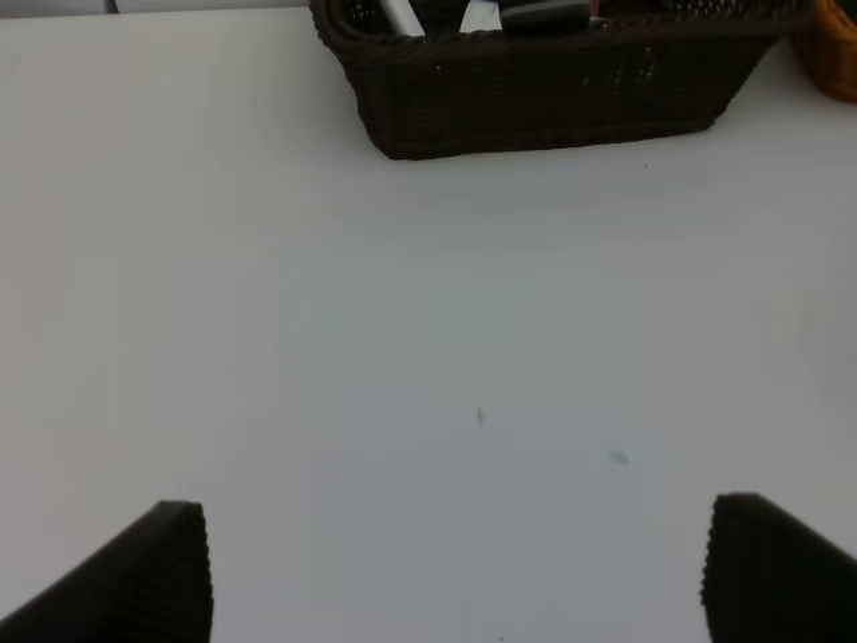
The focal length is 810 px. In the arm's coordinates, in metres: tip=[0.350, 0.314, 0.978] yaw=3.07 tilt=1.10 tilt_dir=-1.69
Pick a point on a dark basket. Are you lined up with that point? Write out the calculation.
Dark basket: pixel (561, 102)
Spot straight below the gripper: below the picture
Gap right in the picture ≈ 0.086 m
Gap up in the picture ≈ 0.341 m
Picture right, in the arm's axes = (cos(yaw), sin(yaw)) = (cos(3.07), sin(3.07)) = (-0.997, 0.072)
Picture up, in the arm's axes = (-sin(yaw), cos(yaw)) = (-0.072, -0.997)
Move = gap right · picture right + gap up · picture up = 0.086 · (-0.997, 0.072) + 0.341 · (-0.072, -0.997) = (-0.110, -0.334) m
Goal = tip + move = (0.350, 0.314) + (-0.110, -0.334) = (0.240, -0.020) m
Length of the move = √((-0.110)² + (-0.334)²) = 0.352 m
Lined up (within 0.02 m)? 0.352 ≥ 0.02, so no
